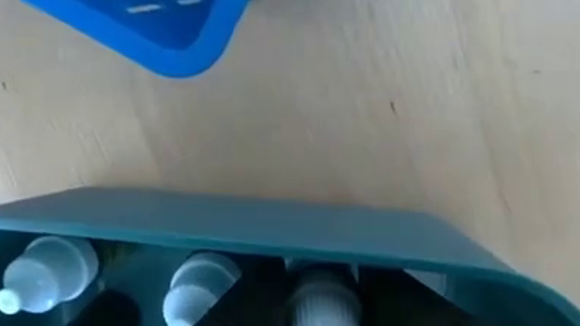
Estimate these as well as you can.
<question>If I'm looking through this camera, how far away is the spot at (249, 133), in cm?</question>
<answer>about 14.3cm</answer>
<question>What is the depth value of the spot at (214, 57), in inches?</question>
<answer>about 3.2in</answer>
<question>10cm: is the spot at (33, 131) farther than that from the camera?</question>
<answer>yes</answer>
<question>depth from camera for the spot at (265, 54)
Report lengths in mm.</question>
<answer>about 138mm</answer>
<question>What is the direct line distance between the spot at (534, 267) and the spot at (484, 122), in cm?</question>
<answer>about 4.7cm</answer>
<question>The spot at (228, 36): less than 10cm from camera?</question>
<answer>yes</answer>
